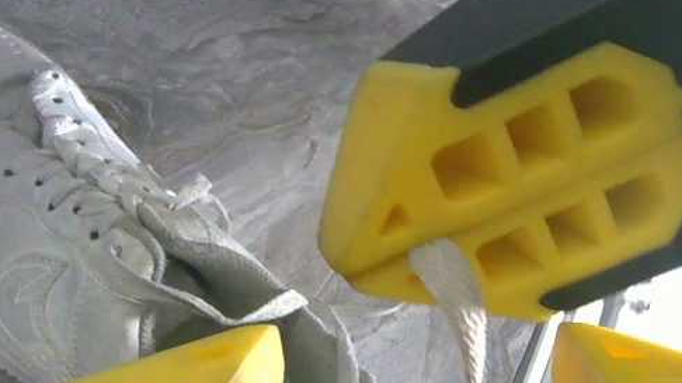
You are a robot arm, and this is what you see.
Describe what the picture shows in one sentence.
A pale lace-up shoe lies on a grey marbled surface beside a yellow and black gripper-like part holding a pale lace.
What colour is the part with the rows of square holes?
Yellow with black edges
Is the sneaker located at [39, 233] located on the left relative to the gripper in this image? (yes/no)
yes
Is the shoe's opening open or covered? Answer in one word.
Open
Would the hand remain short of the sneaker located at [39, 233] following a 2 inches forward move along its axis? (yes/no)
yes
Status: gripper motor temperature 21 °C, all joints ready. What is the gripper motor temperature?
21 °C
